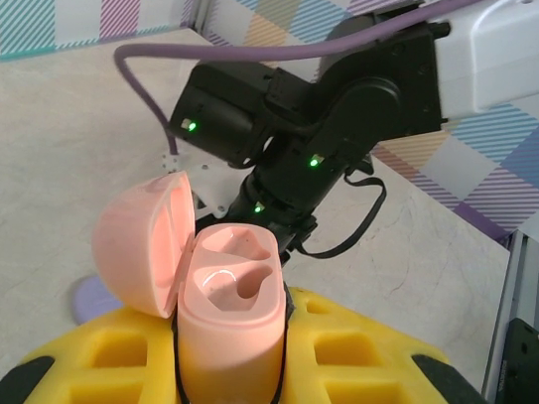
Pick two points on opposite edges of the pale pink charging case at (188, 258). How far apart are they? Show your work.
True size ~ 4.5 cm
Edges: (136, 187), (277, 380)
Size in pixels = sqrt((277 - 136)**2 + (380 - 187)**2) = 239 px
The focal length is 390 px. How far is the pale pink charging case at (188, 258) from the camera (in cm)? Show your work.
Distance from the camera = focal length * true size / size in pixels = 390 * 4.5 / 239 = 7.3 cm
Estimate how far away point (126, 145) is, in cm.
50.4
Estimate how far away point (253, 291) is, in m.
0.081
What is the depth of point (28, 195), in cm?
40.4
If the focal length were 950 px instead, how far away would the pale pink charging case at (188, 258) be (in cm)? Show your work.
Distance from the camera = focal length * true size / size in pixels = 950 * 4.5 / 239 = 17.9 cm
